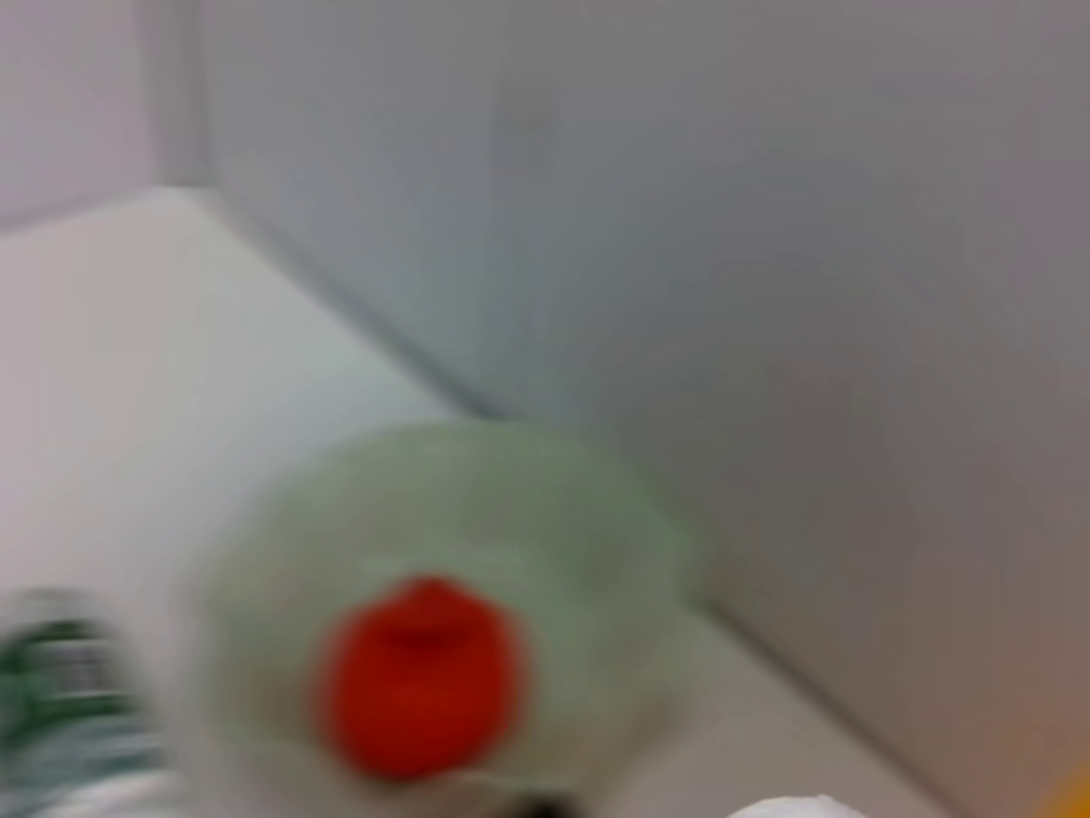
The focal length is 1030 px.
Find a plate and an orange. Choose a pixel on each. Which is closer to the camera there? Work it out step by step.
Plate: at (562, 513), depth ≈ 49.3 cm
Orange: at (421, 673), depth ≈ 41.5 cm
Comparison: 41.5 < 49.3
Closer: orange
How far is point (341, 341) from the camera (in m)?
0.654
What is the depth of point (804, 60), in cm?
34.2
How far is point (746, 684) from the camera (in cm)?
47.9
